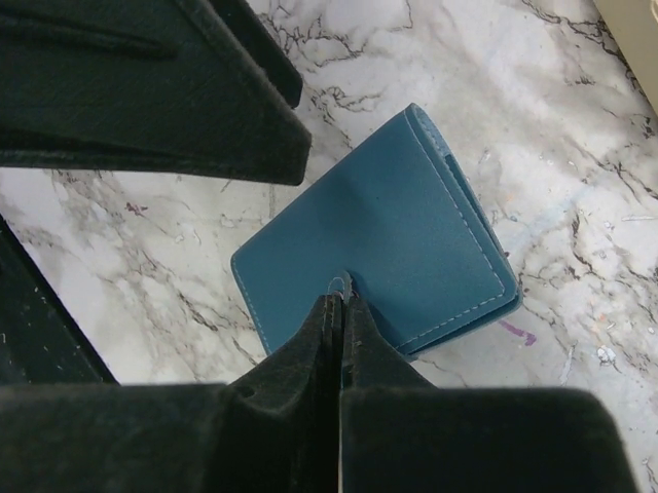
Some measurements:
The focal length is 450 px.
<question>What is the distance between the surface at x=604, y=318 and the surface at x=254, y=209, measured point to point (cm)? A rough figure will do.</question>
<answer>~18 cm</answer>
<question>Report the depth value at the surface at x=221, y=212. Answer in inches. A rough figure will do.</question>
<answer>~10 in</answer>
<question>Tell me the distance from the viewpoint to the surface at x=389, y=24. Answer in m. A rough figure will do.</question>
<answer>~0.21 m</answer>
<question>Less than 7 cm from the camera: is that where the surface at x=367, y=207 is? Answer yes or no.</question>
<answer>no</answer>
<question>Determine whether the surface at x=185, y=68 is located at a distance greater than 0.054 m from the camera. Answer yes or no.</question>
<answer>yes</answer>
